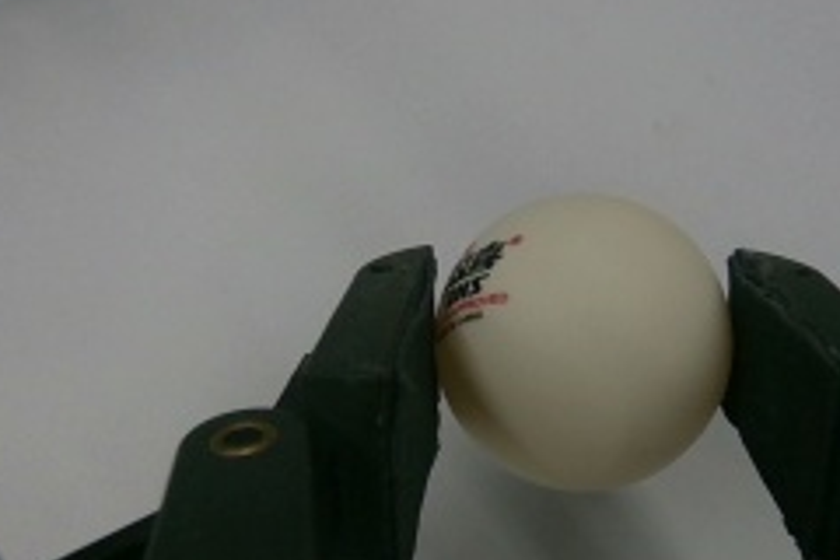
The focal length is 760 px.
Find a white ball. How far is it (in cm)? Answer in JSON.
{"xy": [586, 330], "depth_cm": 7.4}
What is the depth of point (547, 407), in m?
0.08
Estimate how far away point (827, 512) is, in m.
0.07
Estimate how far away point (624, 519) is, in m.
0.13
